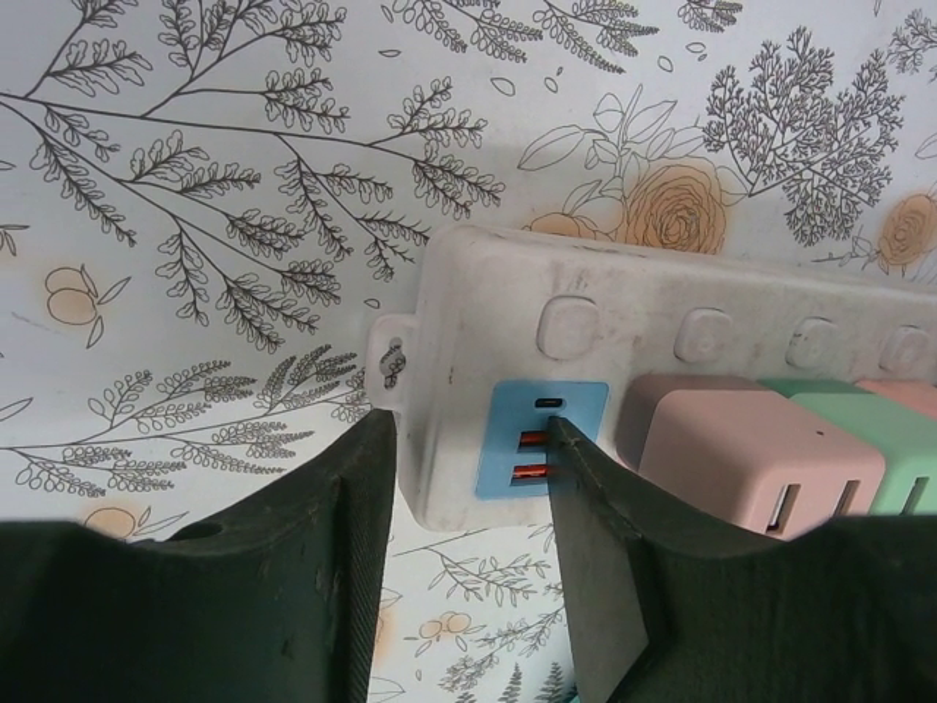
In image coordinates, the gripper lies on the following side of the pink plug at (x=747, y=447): left.
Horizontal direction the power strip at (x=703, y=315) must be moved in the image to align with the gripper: left.
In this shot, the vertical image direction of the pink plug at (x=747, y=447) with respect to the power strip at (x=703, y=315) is down.
